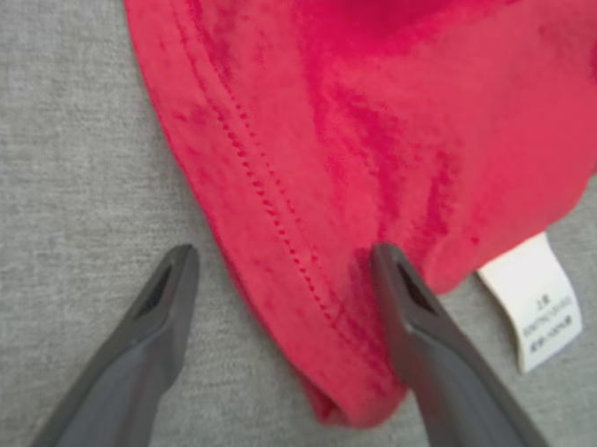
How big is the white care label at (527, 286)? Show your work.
Real size ~ 3.0 cm
Endpoints: (511, 250), (557, 353)
Apparent size = sqrt((557 - 511)**2 + (353 - 250)**2) = 113 px
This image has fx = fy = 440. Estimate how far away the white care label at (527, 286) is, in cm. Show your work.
Depth = focal length * real size / apparent size = 440 * 3.0 / 113 = 11.7 cm
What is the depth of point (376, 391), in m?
0.093
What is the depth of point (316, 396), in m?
0.096
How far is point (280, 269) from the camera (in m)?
0.096
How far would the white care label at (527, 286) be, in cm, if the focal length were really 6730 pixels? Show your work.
Depth = focal length * real size / apparent size = 6730 * 3.0 / 113 = 178.7 cm
